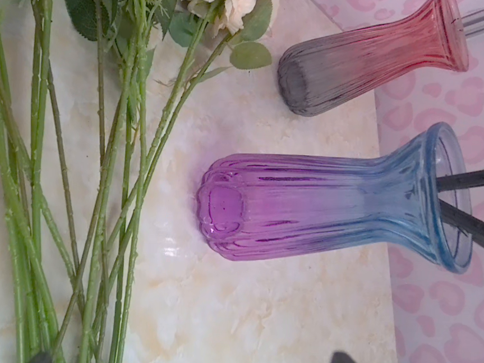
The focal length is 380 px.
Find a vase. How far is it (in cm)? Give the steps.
Pixel: (278, 204)
Edge pixels: (199, 222), (438, 198)
Size in the image = sqrt((438 - 199)^2 + (222 - 198)^2) = 240 px
Actual size: about 21.5 cm
Distance from the camera = focal length * actual size / size in the image = 380 * 21.5 / 240 = 34.0 cm
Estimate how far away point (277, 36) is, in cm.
58.4
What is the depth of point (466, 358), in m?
0.69
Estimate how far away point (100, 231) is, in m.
0.28
